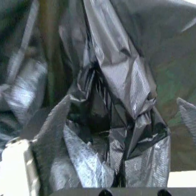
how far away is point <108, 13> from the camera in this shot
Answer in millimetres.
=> 163 millimetres.
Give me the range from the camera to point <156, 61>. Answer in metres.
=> 0.190 metres.
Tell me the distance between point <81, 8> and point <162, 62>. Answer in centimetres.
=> 12.5 centimetres.
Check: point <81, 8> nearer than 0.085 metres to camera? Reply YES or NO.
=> NO.
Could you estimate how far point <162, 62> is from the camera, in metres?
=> 0.188 metres.
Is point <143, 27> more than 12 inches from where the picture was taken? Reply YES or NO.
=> NO.
